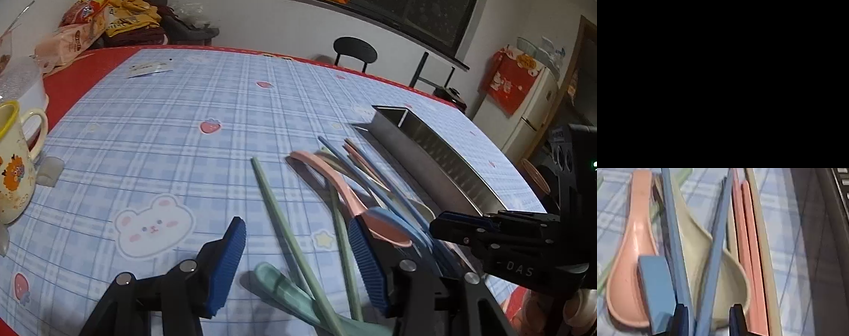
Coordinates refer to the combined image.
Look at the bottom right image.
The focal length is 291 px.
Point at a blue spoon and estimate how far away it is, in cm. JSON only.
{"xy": [657, 291], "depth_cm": 15.0}
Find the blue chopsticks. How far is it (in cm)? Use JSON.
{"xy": [714, 263], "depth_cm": 15.9}
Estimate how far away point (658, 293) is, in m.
0.149
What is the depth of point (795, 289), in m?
0.163
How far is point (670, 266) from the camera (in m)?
0.171
